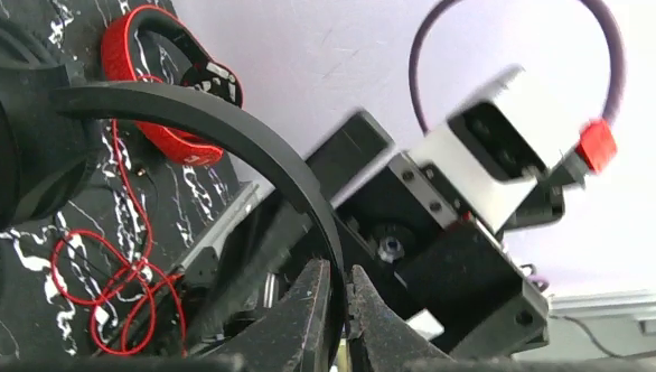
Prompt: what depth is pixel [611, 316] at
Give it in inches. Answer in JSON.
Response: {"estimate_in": 29.9}

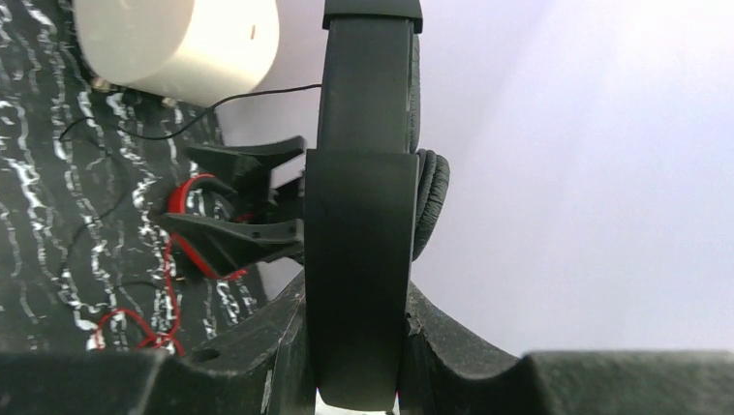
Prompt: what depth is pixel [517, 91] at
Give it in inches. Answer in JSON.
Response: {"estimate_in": 26.8}

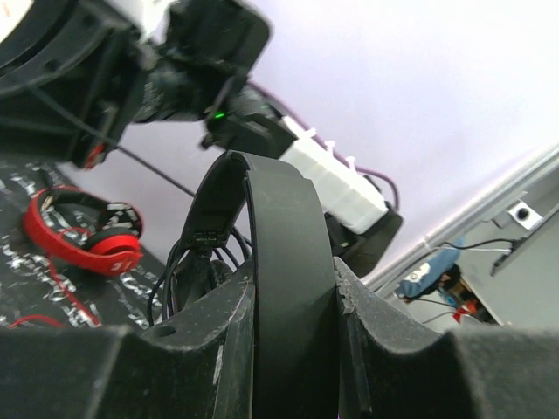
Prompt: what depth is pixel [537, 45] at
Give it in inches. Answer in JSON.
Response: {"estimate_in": 26.4}

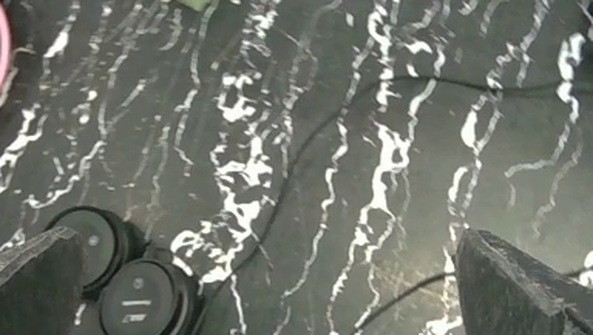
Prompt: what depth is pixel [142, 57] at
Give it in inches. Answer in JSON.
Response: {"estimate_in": 22.6}

